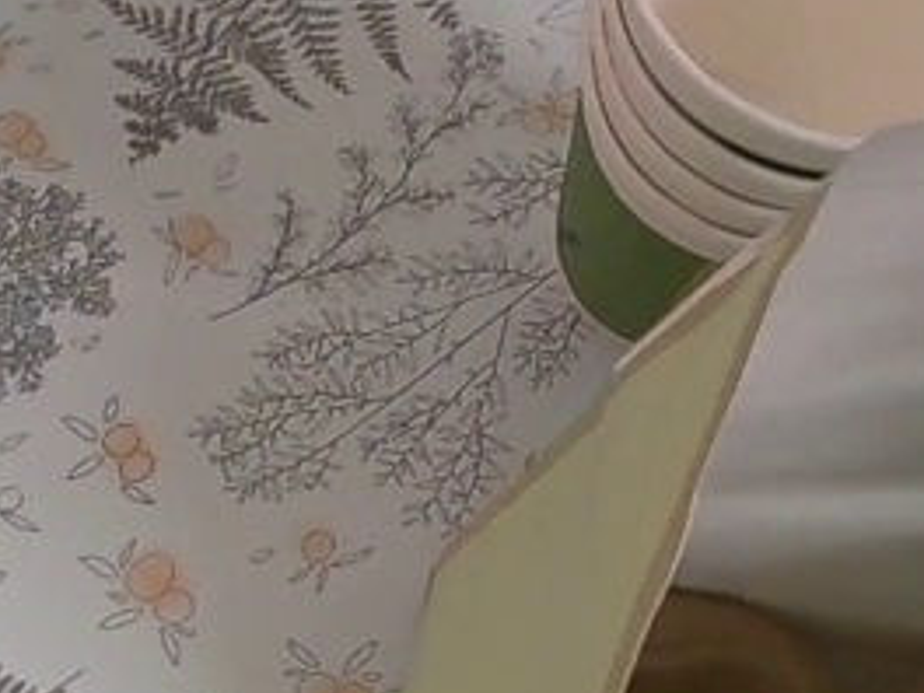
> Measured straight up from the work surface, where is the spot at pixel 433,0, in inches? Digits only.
0.0
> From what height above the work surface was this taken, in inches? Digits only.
14.1
